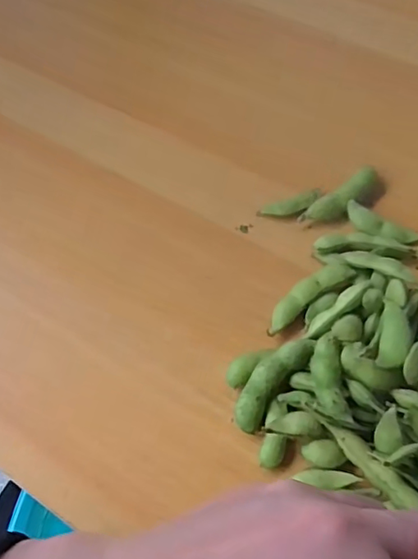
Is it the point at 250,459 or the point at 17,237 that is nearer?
the point at 250,459

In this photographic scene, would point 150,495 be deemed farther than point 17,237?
No

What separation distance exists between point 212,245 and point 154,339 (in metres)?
0.07

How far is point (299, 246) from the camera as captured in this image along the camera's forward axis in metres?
0.31

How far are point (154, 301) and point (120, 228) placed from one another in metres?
0.06

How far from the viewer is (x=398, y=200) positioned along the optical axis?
0.34 meters

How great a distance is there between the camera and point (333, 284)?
0.29 metres

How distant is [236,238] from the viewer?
0.32m

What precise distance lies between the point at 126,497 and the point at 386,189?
0.23m

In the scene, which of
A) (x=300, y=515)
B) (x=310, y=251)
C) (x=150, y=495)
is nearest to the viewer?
(x=300, y=515)

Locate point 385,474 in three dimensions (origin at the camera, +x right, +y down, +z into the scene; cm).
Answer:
(7.2, 8.0, 22.3)

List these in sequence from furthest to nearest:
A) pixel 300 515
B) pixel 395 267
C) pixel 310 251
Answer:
pixel 310 251, pixel 395 267, pixel 300 515

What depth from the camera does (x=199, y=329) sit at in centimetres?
28.7

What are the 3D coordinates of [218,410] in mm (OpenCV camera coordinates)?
(5, 62, 258)

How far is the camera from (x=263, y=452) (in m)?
0.24

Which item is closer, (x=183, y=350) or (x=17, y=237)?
(x=183, y=350)

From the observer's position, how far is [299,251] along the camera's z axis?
1.024ft

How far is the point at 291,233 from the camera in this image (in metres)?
0.32

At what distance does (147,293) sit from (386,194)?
15.7 centimetres

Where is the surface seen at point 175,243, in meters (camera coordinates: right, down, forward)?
(-0.020, -0.021, 0.319)

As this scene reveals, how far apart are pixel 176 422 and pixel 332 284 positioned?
0.11 metres

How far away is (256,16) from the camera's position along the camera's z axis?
433mm

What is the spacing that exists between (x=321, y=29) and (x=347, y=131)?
0.367 feet
